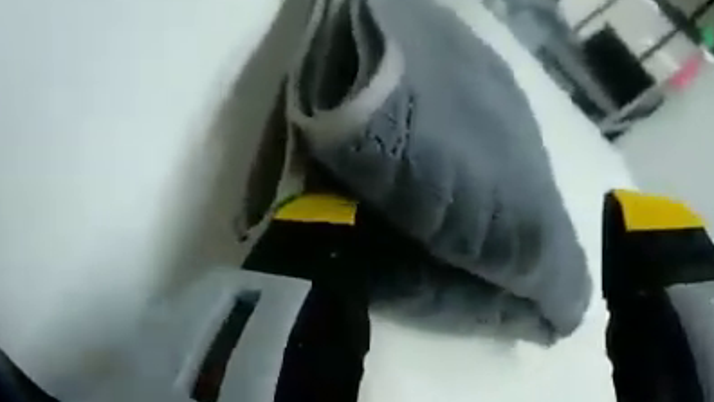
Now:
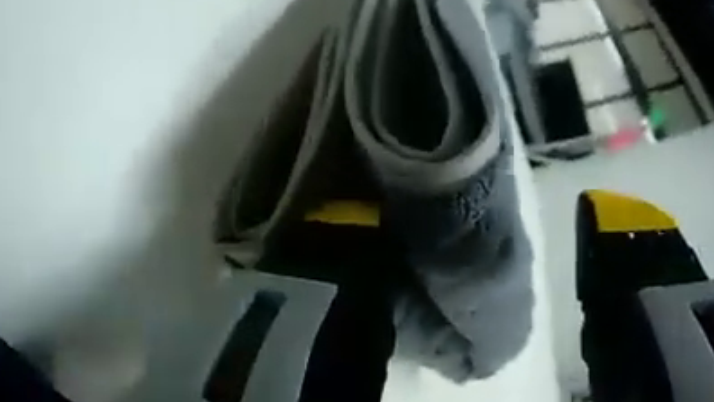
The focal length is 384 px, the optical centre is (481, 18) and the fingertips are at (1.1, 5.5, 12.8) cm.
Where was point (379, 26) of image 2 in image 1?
[322, 35]
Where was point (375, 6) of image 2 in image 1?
[319, 22]
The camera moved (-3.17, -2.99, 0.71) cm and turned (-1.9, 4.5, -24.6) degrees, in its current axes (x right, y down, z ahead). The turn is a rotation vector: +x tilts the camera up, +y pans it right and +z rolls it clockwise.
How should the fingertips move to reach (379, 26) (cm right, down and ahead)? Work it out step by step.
Same point in image 1: (322, 35)
Lens distortion: small
Without the rotation = (322, 35) rotated by (1.9, -4.5, 24.6) degrees = (296, -54)
Shift in x = 296 - 379 = -83 px
Pixels from centre = 296 - 481 = -185 px
Depth = (focal length * move right - pixels from centre * move ahead) / shift = (384 * (-3.17) - (-185) * 0.71) / (-83) = (-1217.28 - (-131.35)) / (-83) = -1085.93 / (-83) = 13.1 cm
Right of the camera = (x - centre x) * depth / focal length = (379 - 481) * 13.1 / 384 = -3.5 cm
Down from the camera = (y - centre y) * depth / focal length = (26 - 18) * 13.1 / 384 = 0.3 cm
Offset = (right, down, depth) - fingertips = (-3.5, 0.3, 13.1) - (1.1, 5.5, 12.8) = (-4.6, -5.2, 0.3) cm
If I closed now, would that point be between the fingertips? no
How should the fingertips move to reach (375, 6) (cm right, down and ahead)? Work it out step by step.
Same point in image 1: (319, 22)
Lens distortion: small
Without the rotation = (319, 22) rotated by (1.9, -4.5, 24.6) degrees = (299, -68)
Shift in x = 299 - 375 = -76 px
Pixels from centre = 299 - 481 = -182 px
Depth = (focal length * move right - pixels from centre * move ahead) / shift = (384 * (-3.17) - (-182) * 0.71) / (-76) = (-1217.28 - (-129.22)) / (-76) = -1088.06 / (-76) = 14.3 cm
Right of the camera = (x - centre x) * depth / focal length = (375 - 481) * 14.3 / 384 = -3.9 cm
Down from the camera = (y - centre y) * depth / focal length = (6 - 18) * 14.3 / 384 = -0.4 cm
Offset = (right, down, depth) - fingertips = (-3.9, -0.4, 14.3) - (1.1, 5.5, 12.8) = (-5.0, -5.9, 1.5) cm
If I closed now, would that point be between the fingertips? no
